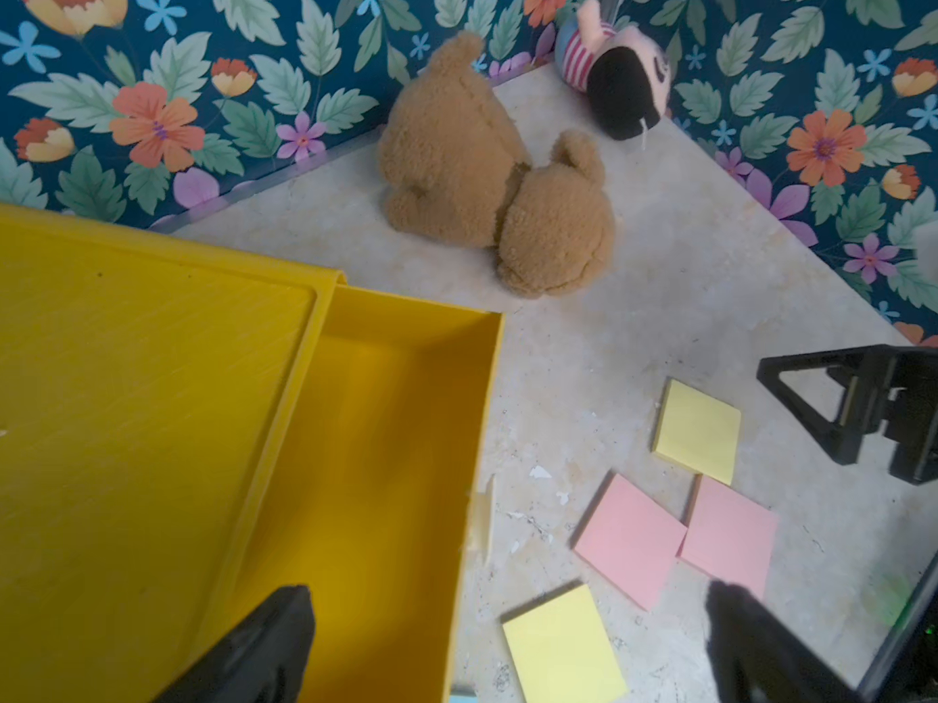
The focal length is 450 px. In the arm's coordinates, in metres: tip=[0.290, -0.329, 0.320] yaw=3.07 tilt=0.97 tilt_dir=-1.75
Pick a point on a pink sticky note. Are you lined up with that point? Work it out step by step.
Pink sticky note: at (631, 536)
Going straight down, the gripper lands at: (462, 611)
Error right in the picture ≈ 0.147 m
Error up in the picture ≈ 0.054 m
Picture right, in the arm's axes = (cos(yaw), sin(yaw)) = (cos(3.07), sin(3.07)) = (-0.997, 0.072)
Picture up, in the arm's axes = (-sin(yaw), cos(yaw)) = (-0.072, -0.997)
Move = error right * picture right + error up * picture up = 0.147 * (-0.997, 0.072) + 0.054 * (-0.072, -0.997) = (-0.150, -0.043) m
Goal = tip + move = (0.290, -0.329) + (-0.150, -0.043) = (0.140, -0.372) m
Length of the move = sqrt((-0.150)^2 + (-0.043)^2) = 0.156 m
Lined up (within 0.02 m)? 0.156 >= 0.02, so no
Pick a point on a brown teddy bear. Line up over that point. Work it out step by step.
Brown teddy bear: at (469, 195)
Going straight down, the gripper lands at: (462, 611)
Error right in the picture ≈ -0.014 m
Error up in the picture ≈ 0.314 m
Picture right, in the arm's axes = (cos(yaw), sin(yaw)) = (cos(3.07), sin(3.07)) = (-0.997, 0.072)
Picture up, in the arm's axes = (-sin(yaw), cos(yaw)) = (-0.072, -0.997)
Move = error right * picture right + error up * picture up = -0.014 * (-0.997, 0.072) + 0.314 * (-0.072, -0.997) = (-0.009, -0.314) m
Goal = tip + move = (0.290, -0.329) + (-0.009, -0.314) = (0.281, -0.643) m
Length of the move = sqrt((-0.009)^2 + (-0.314)^2) = 0.314 m
Already lined up (within 0.02 m)? 0.314 >= 0.02, so no
